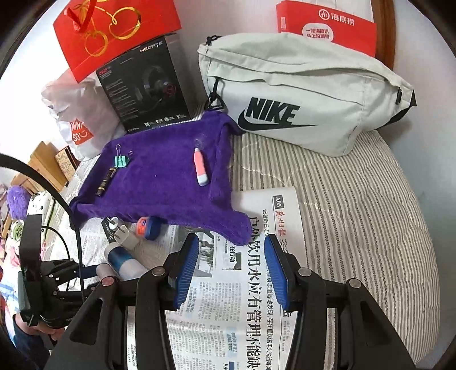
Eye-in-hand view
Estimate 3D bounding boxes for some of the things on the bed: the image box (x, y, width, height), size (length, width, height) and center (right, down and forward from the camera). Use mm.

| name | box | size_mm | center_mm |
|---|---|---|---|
| purple towel | [70, 111, 181, 134] | [373, 249, 41] | [-153, -24, 301] |

